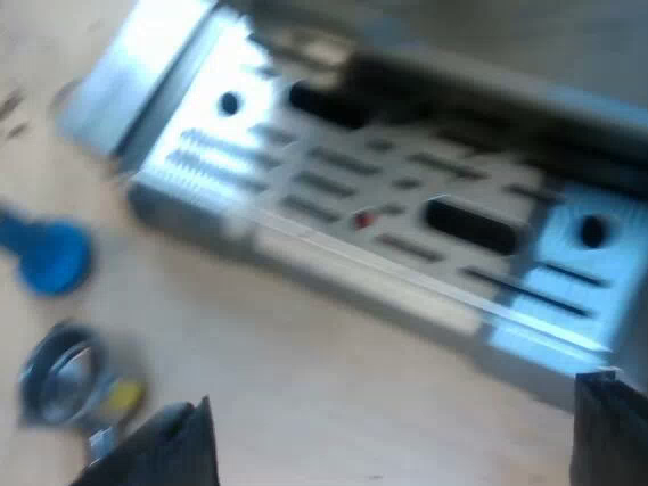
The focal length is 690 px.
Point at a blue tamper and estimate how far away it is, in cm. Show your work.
Pixel: (46, 253)
Edges: (33, 290), (50, 218)
Apparent size = sqrt((50 - 33)^2 + (290 - 218)^2) = 74 px
Actual size: about 4.7 cm
Distance from the camera = focal length * actual size / apparent size = 690 * 4.7 / 74 = 43.8 cm
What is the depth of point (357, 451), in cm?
38.6
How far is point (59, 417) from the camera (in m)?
0.40
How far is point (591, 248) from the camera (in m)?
0.33
